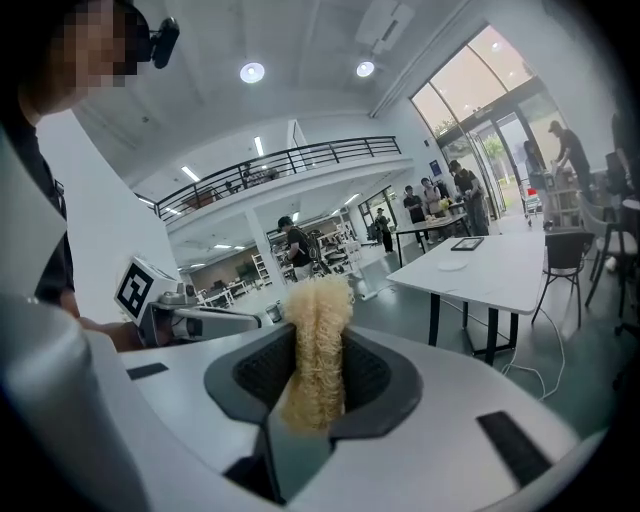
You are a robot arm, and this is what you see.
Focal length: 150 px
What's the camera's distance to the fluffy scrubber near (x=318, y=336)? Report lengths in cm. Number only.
8.2

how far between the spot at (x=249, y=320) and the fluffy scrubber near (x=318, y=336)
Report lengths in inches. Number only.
5.0

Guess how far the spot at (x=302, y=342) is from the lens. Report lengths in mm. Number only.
85

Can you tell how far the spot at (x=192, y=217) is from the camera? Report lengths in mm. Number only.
2837

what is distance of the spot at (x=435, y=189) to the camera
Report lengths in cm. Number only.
299.0

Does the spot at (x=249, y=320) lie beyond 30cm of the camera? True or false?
false

